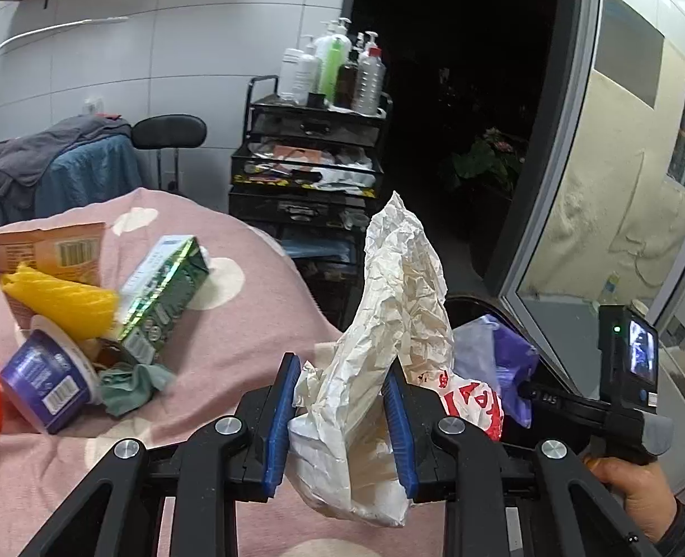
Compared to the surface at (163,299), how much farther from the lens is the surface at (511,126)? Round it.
The camera's distance to the surface at (511,126) is greater than its distance to the surface at (163,299) by 2.2 m.
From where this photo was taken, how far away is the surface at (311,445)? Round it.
The camera is separated from the surface at (311,445) by 0.1 m.
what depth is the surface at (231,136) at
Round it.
The surface at (231,136) has a depth from the camera of 1.2 m.
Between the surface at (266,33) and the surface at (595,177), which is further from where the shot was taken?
As for the surface at (595,177) and the surface at (266,33), the farther away is the surface at (595,177).
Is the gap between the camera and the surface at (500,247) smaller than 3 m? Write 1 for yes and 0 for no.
1
